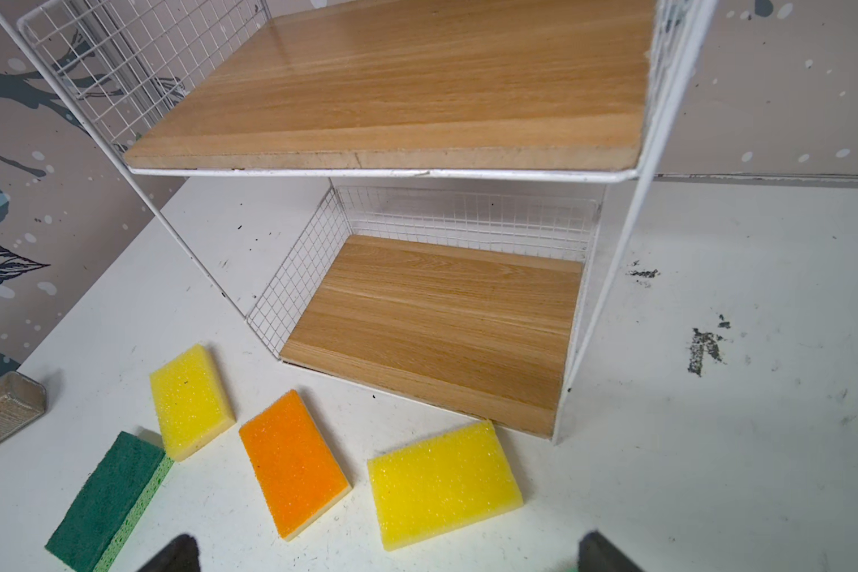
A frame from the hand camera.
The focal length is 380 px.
A mislabeled point sits on the small jar @ (x=4, y=404) although it was supposed to mark the orange sponge @ (x=298, y=472). Is the mistake an offset to the right or left?
Options: right | left
=> left
To approach the orange sponge @ (x=298, y=472) from the side facing the green sponge @ (x=106, y=510), do I come in from the right or left, in the camera view?
Options: left | right
=> left
For a person standing where the camera is and facing the same way, which hand, right or left, is nearer to the small jar @ (x=4, y=404)?
Options: right | left
=> left
